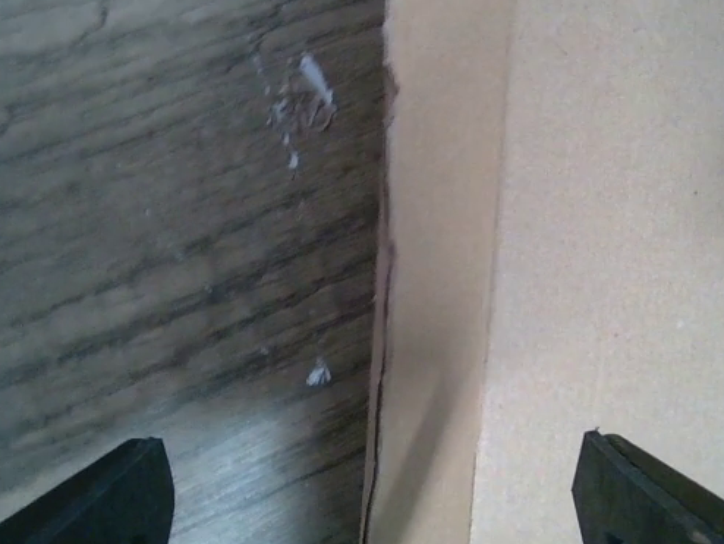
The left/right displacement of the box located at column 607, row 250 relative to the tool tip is 60 mm to the right.
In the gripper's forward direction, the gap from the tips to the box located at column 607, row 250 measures 63 mm.
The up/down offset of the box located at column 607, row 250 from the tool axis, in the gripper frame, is 12 mm up.
